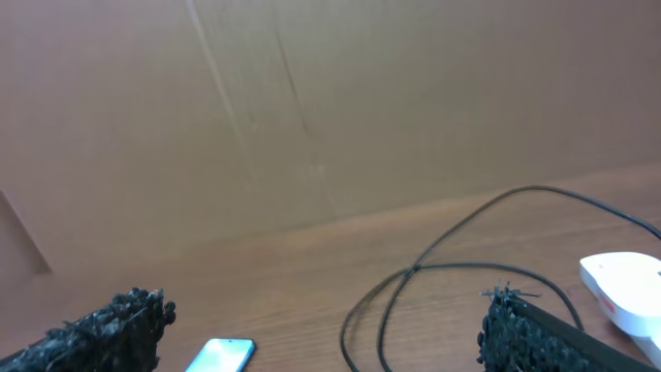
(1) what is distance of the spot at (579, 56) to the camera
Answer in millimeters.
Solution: 502 mm
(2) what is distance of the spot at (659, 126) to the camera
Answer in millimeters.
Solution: 516 mm
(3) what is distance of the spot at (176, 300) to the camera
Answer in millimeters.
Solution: 570 mm
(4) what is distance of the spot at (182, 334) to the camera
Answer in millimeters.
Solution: 478 mm
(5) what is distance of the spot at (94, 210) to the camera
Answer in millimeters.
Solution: 799 mm
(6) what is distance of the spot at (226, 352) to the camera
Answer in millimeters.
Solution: 402 mm
